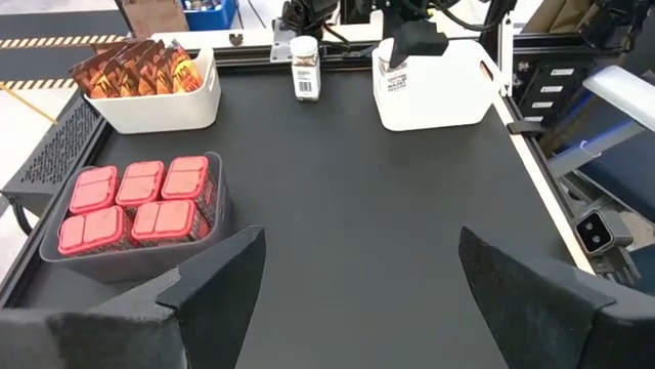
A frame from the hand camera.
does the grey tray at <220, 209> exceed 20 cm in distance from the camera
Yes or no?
Yes
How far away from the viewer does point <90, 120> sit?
104.4 cm
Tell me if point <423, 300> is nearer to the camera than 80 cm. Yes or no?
Yes
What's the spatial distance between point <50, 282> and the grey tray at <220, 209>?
25.1 cm
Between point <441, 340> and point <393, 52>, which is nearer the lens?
Point <441, 340>
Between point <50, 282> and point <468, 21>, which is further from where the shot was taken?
Point <468, 21>
